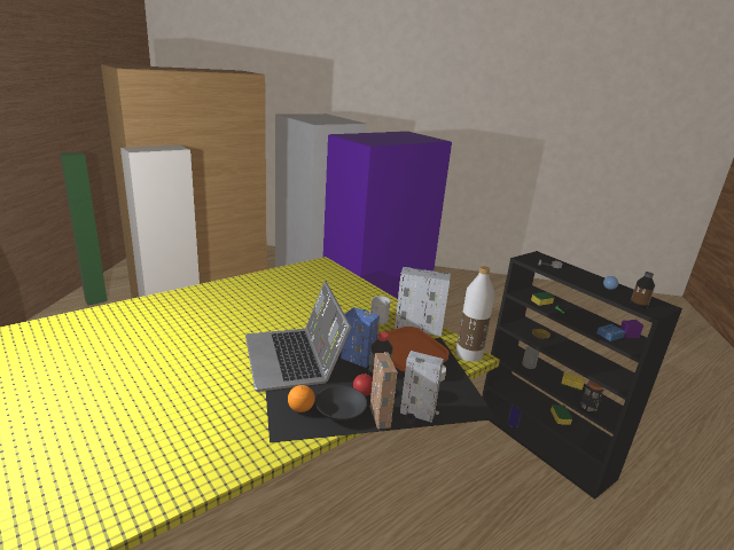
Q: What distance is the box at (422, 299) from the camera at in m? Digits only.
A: 1.7
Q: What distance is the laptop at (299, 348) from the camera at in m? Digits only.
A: 1.6
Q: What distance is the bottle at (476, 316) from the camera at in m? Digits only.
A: 1.6
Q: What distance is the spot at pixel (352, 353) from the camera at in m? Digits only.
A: 1.5
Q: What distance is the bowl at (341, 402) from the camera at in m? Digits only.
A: 1.4
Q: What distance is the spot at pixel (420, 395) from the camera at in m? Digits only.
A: 1.3
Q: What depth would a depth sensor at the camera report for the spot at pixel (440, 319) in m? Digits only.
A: 1.7
